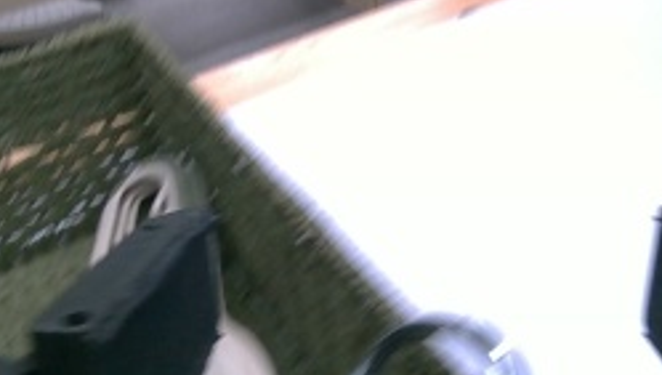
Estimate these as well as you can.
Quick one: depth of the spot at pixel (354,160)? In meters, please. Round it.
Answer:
I'd say 0.41 m.
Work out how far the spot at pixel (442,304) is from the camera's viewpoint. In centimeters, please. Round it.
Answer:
It's about 31 cm away.
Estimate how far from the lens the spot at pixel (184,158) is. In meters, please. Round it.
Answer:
Around 0.32 m.
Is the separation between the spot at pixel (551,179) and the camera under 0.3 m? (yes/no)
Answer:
No.
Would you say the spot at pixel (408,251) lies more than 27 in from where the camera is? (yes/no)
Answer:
No.
